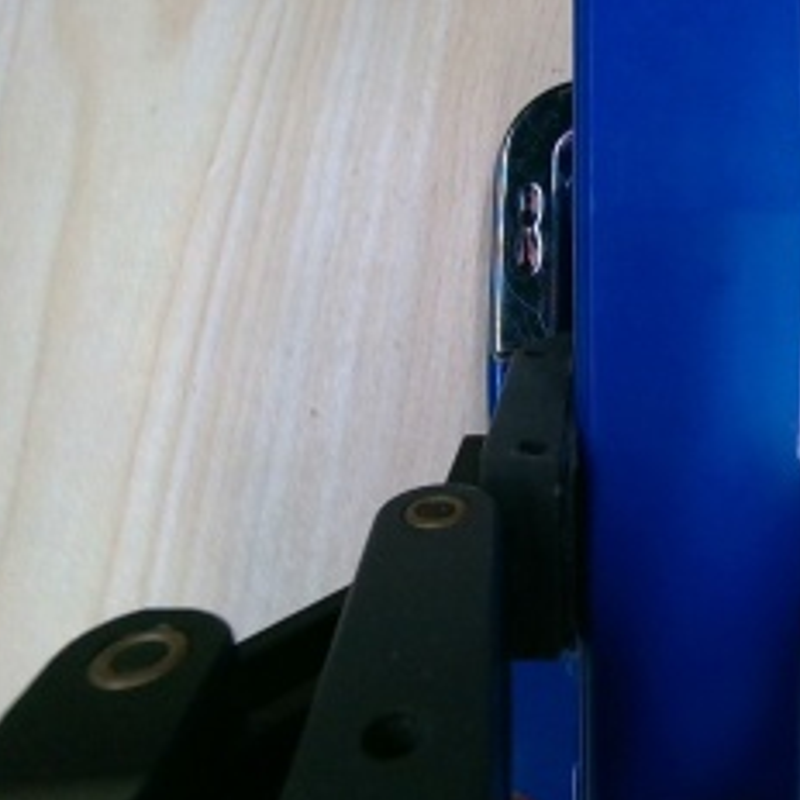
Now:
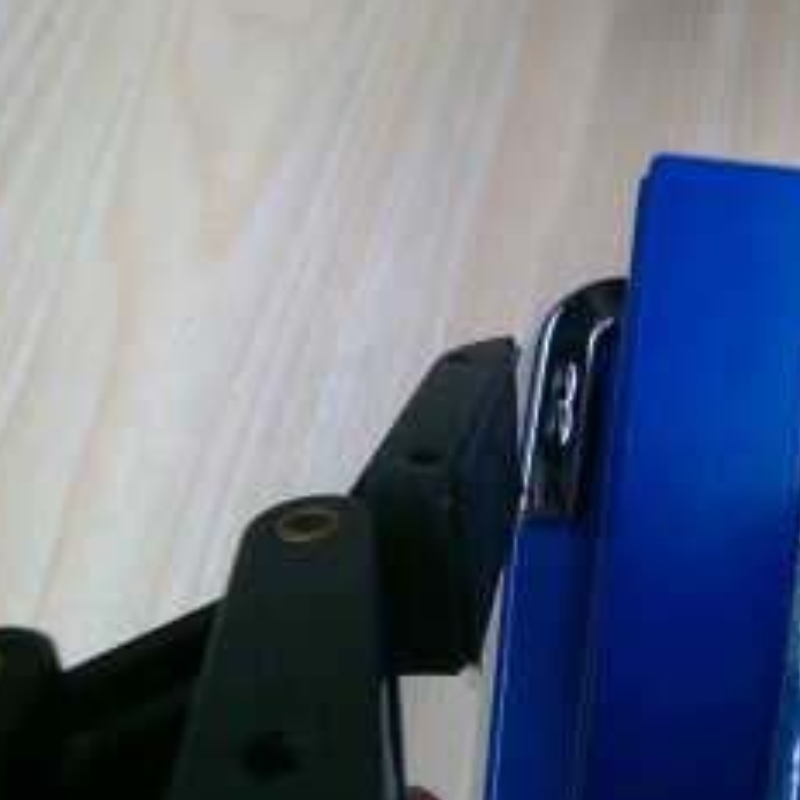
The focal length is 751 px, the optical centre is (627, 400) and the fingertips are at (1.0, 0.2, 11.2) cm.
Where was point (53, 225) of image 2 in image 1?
out of view
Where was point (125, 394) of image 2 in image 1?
[94, 192]
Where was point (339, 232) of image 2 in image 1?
[310, 3]
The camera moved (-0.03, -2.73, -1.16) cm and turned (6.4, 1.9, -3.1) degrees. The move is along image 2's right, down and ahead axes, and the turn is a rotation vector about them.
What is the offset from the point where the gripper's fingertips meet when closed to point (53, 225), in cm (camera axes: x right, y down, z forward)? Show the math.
In image 1: out of view, so can't triangulate
Depth ≈ 15.9 cm
Right of the camera ≈ -12.3 cm
Down from the camera ≈ -3.8 cm
Offset = (right, down, depth) − fingertips = (-12.3, -3.8, 15.9) − (1.0, 0.2, 11.2) = (-13.3, -4.0, 4.7) cm
Would the fingertips close on that exact spot? no
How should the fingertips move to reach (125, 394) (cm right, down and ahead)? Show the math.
In image 1: (94, 192)
Lens distortion: small
Corrected for the turn = (94, 192) rotated by (-6.4, -1.9, 3.1) degrees = (80, 247)
Parallax in y = 247 − 394 = -147 px
Pixels from centre = 247 − 400 = -153 px
Depth = (focal length × move down − pixels from centre × move ahead) ÷ parallax = (751 × (-2.73) − (-153) × (-1.16)) ÷ (-147) = (-2050.23 − 177.48) ÷ (-147) = -2227.71 ÷ (-147) = 15.2 cm
Right of the camera = (x − centre x) × depth ÷ focal length = (125 − 627) × 15.2 ÷ 751 = -10.2 cm
Down from the camera = (y − centre y) × depth ÷ focal length = (394 − 400) × 15.2 ÷ 751 = -0.1 cm
Offset = (right, down, depth) − fingertips = (-10.2, -0.1, 15.2) − (1.0, 0.2, 11.2) = (-11.2, -0.3, 4.0) cm
Would the fingertips close on that exact spot? no
